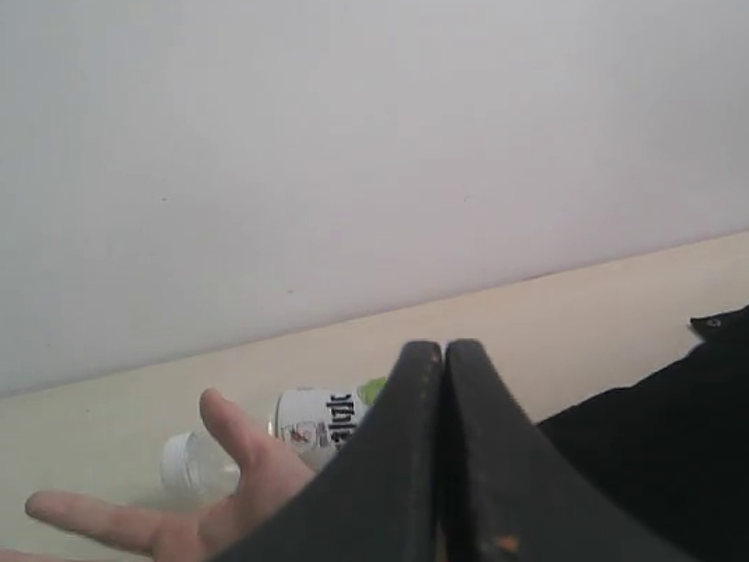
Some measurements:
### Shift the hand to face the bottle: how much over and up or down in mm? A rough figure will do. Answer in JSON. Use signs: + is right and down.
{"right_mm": -76, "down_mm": 208}

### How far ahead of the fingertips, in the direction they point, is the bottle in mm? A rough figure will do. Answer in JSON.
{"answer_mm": 258}

